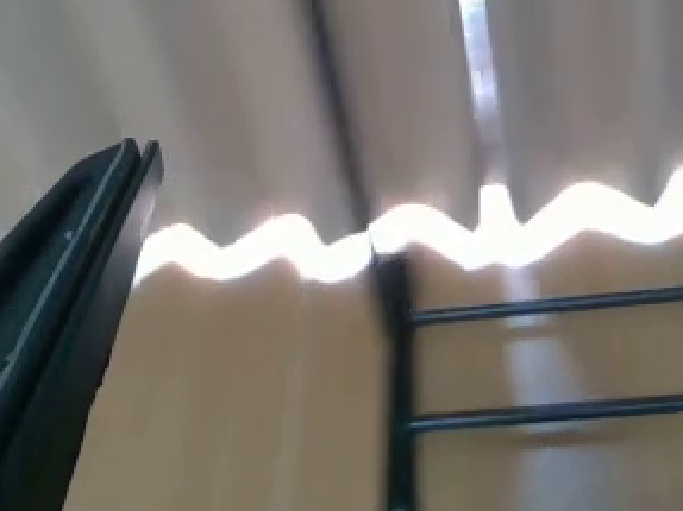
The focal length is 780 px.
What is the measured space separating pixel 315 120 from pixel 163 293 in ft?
1.251

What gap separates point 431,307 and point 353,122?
0.893 ft

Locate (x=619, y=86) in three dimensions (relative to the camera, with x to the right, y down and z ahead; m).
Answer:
(0.353, -0.216, 0.966)

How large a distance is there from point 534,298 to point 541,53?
321 millimetres

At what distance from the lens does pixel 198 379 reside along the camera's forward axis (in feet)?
3.602

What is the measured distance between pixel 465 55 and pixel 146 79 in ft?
1.370

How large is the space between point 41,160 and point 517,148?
0.682 m

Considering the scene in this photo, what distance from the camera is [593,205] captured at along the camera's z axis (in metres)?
1.111

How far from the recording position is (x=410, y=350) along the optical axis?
103.0 centimetres

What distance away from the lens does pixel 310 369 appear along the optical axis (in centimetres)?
107.0

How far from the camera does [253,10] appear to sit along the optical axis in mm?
939

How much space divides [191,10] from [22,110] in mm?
306

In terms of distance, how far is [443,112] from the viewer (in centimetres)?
102.2

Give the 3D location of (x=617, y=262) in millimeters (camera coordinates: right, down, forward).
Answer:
(371, 8, 1043)

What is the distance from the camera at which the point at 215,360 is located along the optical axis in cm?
111.4

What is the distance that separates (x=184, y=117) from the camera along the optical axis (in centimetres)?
107.3

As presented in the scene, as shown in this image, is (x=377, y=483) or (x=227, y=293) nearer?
(x=377, y=483)

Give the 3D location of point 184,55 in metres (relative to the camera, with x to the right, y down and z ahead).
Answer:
(-0.202, -0.258, 0.996)

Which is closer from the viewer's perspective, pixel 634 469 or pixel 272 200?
pixel 634 469

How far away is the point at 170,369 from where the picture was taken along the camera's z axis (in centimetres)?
112.3

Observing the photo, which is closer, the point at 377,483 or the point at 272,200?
the point at 377,483
